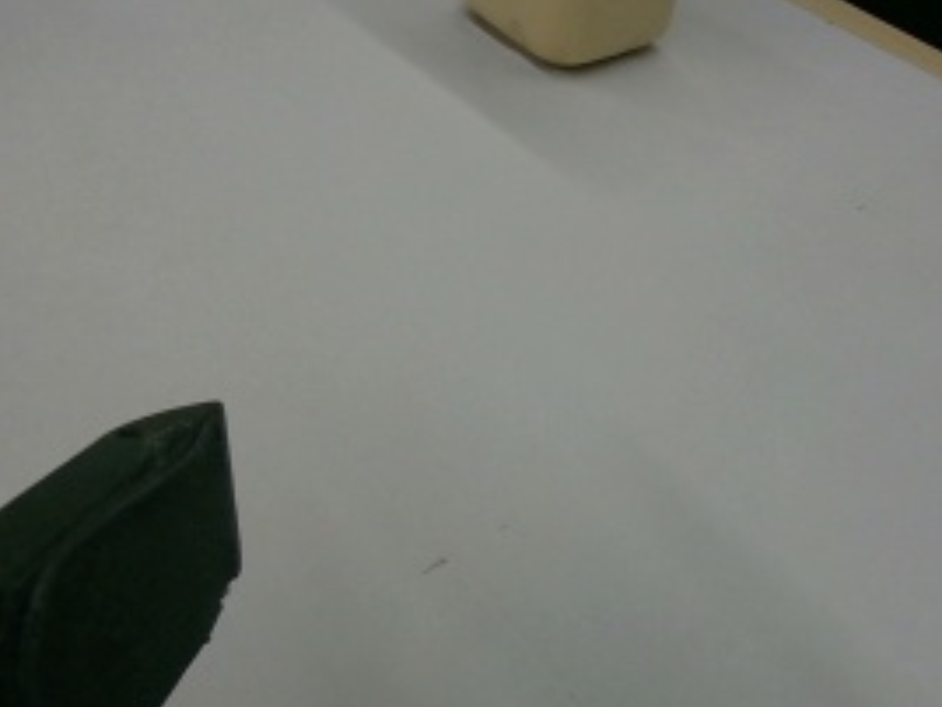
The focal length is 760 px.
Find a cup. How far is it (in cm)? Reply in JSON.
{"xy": [572, 5], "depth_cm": 30.9}
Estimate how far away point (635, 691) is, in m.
0.166
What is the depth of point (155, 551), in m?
0.070
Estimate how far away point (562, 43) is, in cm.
32.2
